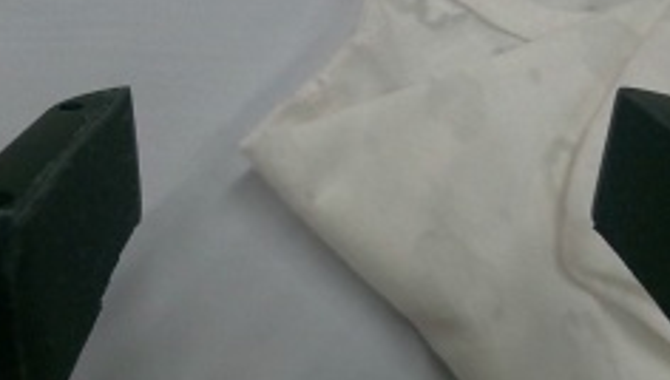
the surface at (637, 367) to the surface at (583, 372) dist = 12 millimetres
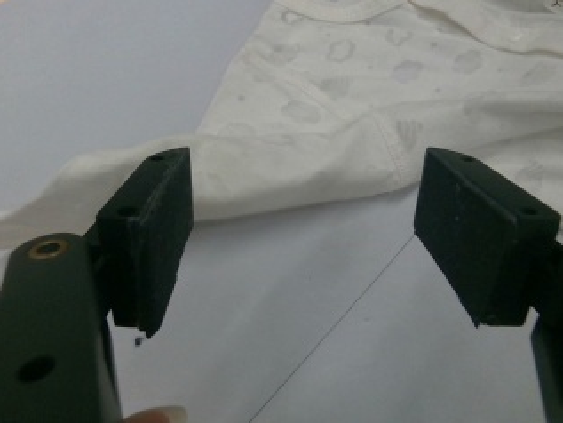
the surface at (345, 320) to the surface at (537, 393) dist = 78 millimetres
